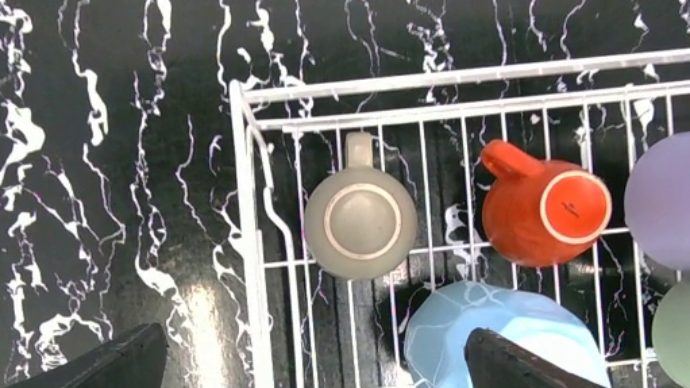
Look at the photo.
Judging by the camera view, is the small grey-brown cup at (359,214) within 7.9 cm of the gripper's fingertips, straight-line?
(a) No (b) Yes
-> a
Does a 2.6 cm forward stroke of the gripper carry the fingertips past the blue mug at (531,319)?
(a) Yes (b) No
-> b
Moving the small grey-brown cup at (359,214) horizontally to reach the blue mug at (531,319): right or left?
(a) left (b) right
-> b
